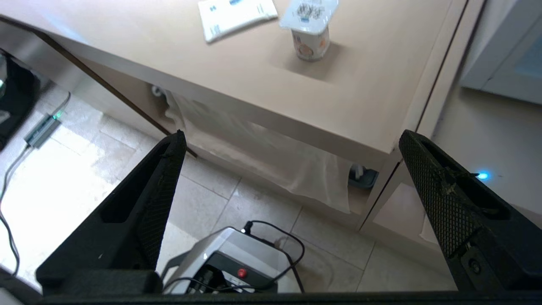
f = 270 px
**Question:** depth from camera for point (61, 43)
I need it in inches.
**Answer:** 24.7

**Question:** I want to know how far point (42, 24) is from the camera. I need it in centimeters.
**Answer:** 61.0

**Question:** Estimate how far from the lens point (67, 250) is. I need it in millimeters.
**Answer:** 65

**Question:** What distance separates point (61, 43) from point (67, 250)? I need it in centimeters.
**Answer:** 76.1

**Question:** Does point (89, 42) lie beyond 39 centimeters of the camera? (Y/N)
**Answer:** Y

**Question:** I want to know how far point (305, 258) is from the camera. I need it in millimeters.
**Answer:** 1129

